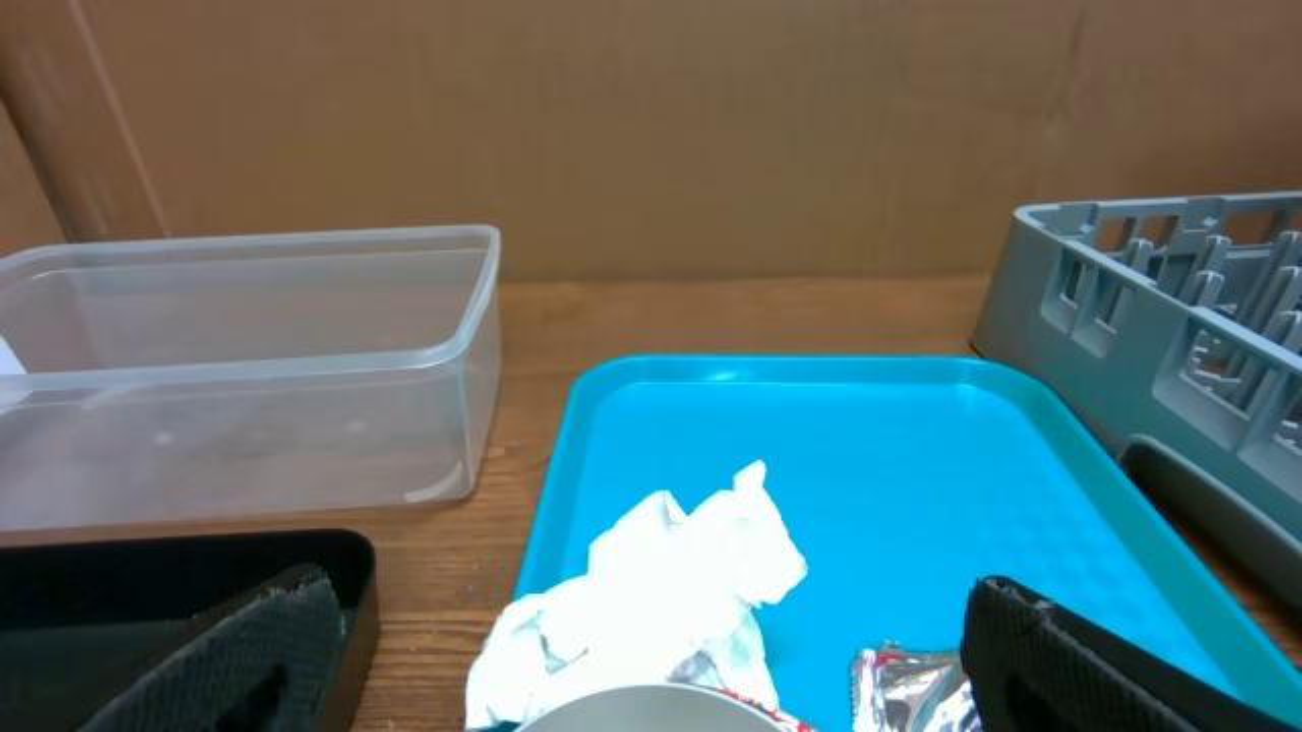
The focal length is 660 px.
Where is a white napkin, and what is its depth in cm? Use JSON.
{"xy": [647, 621], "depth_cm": 24.0}
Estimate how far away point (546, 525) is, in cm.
32.5
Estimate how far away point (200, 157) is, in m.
0.597
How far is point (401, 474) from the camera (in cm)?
34.7
